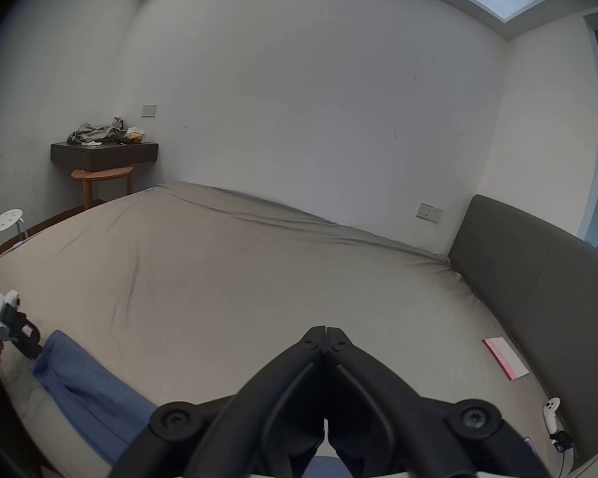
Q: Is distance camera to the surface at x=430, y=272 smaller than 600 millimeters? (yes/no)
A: no
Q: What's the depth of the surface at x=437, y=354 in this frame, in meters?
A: 0.484 meters
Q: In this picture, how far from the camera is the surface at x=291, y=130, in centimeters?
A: 120.6 centimeters
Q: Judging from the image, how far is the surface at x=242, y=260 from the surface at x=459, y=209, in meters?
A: 1.371 meters
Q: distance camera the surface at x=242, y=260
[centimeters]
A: 73.4 centimeters
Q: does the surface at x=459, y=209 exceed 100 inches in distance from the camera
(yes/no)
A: no
